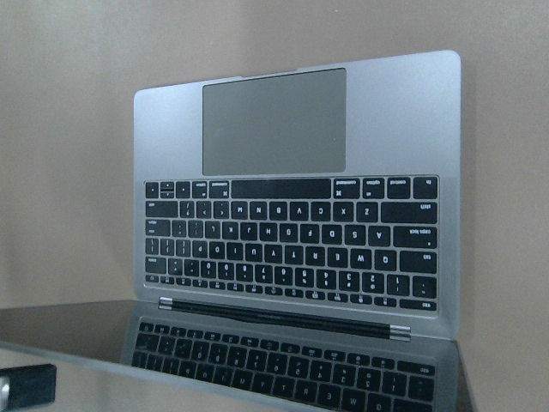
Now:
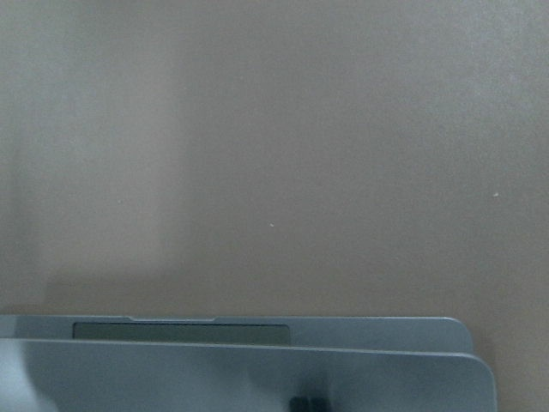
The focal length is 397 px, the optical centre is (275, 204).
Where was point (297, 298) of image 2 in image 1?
[351, 55]
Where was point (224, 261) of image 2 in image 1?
[303, 37]
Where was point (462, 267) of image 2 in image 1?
[460, 22]
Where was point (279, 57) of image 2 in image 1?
out of view
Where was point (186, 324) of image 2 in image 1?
[278, 76]
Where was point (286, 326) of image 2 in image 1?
[343, 68]
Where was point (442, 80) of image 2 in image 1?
out of view
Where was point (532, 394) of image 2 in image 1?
[495, 94]
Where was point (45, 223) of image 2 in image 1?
[177, 28]
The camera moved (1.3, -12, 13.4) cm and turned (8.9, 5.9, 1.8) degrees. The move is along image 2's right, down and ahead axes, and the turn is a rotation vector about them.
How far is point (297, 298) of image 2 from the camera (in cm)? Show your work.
In image 1: (351, 55)
Lens distortion: small
Without the rotation = (351, 55) rotated by (-8.9, -5.9, -1.8) degrees = (303, 122)
Shift in y = 122 - 298 = -176 px
Pixels from centre = 122 - 204 = -82 px
Depth = (focal length * move down - pixels from centre * move ahead) / shift = (397 * (-12) - (-82) * 13.4) / (-176) = (-4764 - (-1098.8)) / (-176) = -3665.2 / (-176) = 20.8 cm
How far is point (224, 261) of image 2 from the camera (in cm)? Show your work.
In image 1: (303, 37)
Lens distortion: small
Without the rotation = (303, 37) rotated by (-8.9, -5.9, -1.8) degrees = (258, 106)
Shift in y = 106 - 261 = -155 px
Pixels from centre = 106 - 204 = -98 px
Depth = (focal length * move down - pixels from centre * move ahead) / shift = (397 * (-12) - (-98) * 13.4) / (-155) = (-4764 - (-1313.2)) / (-155) = -3450.8 / (-155) = 22.3 cm
